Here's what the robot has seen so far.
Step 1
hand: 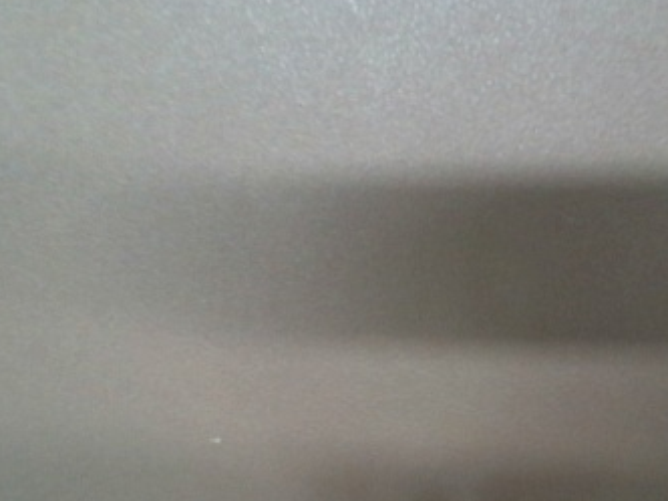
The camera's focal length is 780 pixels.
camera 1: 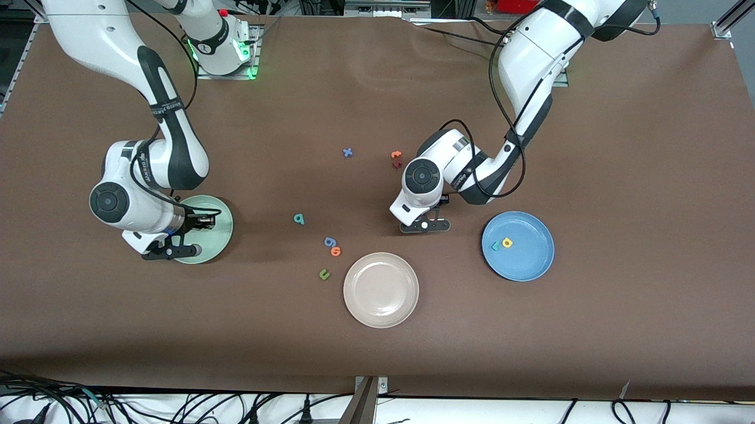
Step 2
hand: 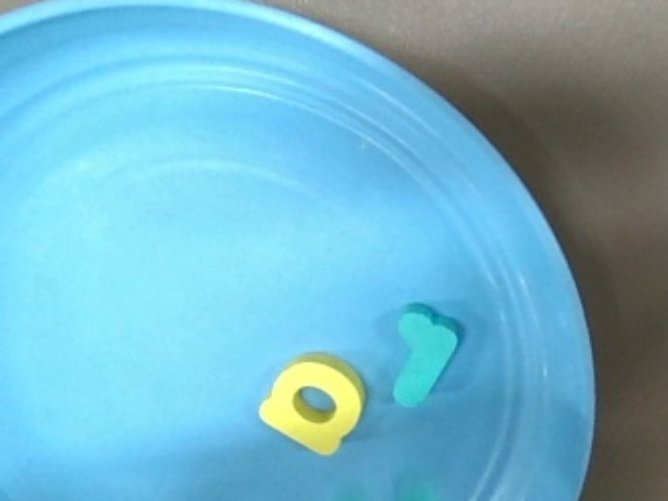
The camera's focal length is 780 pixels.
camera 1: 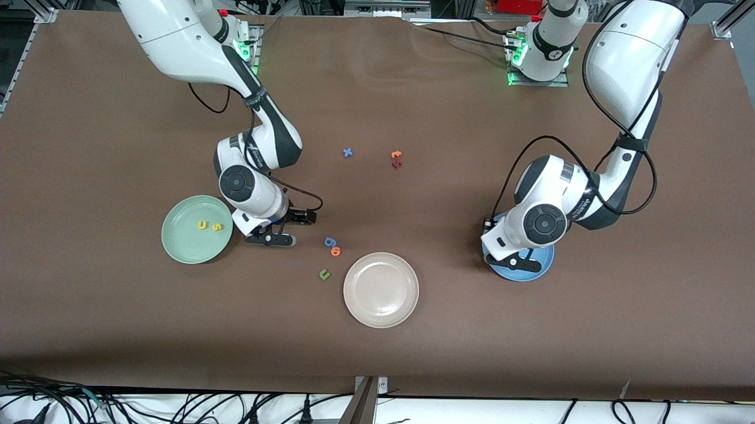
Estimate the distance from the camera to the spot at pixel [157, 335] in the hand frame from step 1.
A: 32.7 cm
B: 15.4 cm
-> B: 15.4 cm
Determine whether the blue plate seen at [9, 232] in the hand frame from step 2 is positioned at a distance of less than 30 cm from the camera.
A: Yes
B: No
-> A: Yes
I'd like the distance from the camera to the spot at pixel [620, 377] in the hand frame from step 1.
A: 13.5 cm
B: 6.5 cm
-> A: 13.5 cm
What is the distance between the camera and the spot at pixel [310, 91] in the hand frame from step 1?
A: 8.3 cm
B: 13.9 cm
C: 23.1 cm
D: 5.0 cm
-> B: 13.9 cm
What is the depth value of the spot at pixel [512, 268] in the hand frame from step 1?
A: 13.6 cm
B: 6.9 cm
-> A: 13.6 cm
